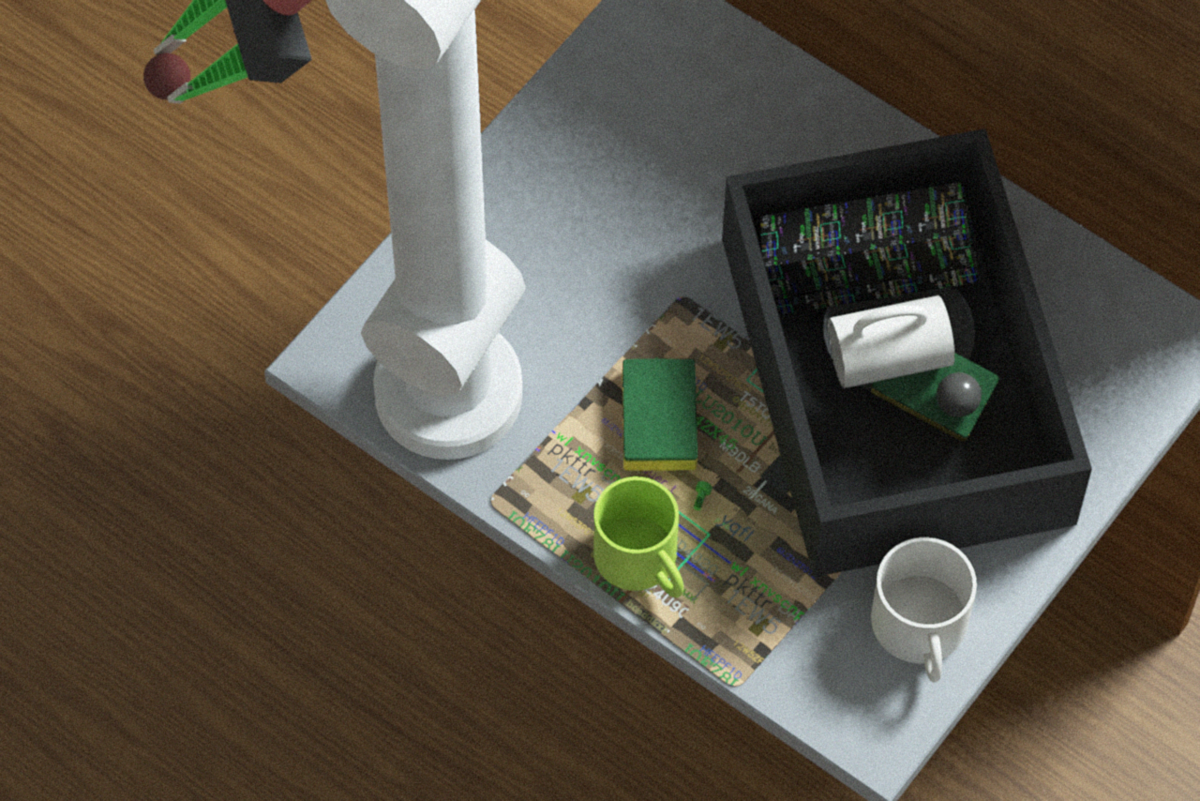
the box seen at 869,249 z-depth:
3.64 m
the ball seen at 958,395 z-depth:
3.58 m
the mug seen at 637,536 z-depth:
3.62 m
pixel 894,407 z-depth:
3.69 m
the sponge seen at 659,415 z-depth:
3.66 m
